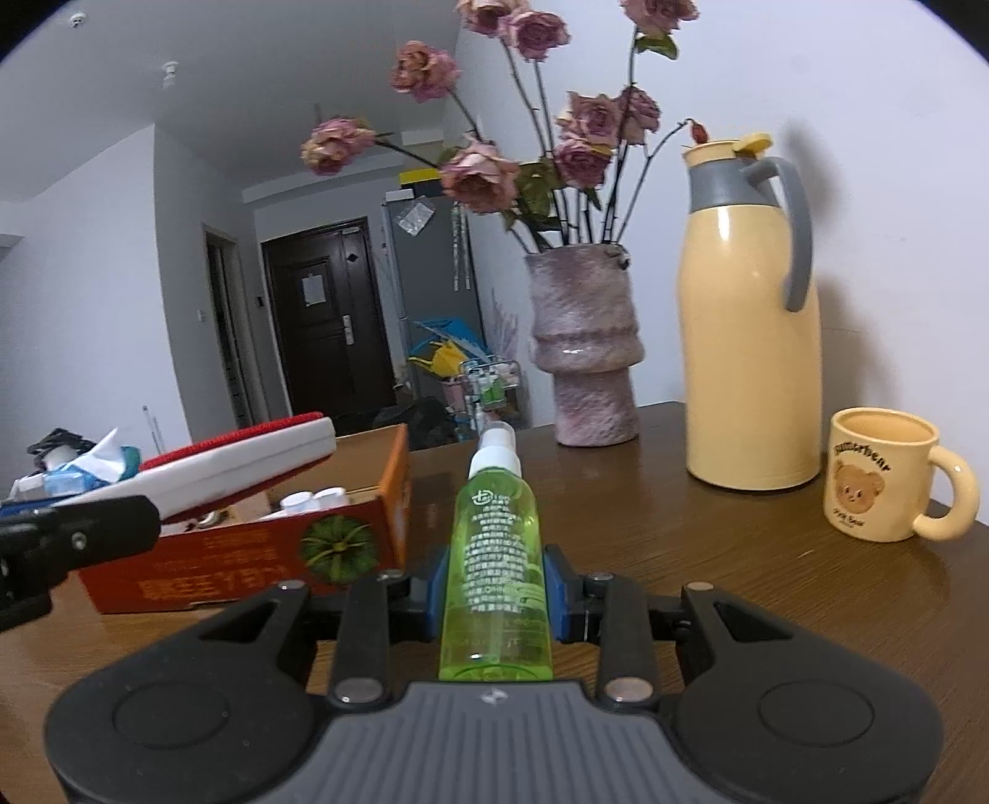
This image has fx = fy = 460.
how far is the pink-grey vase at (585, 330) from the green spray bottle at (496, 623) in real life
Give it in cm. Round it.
44 centimeters
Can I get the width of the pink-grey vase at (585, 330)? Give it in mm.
134 millimeters
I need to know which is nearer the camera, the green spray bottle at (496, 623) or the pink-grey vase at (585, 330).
the green spray bottle
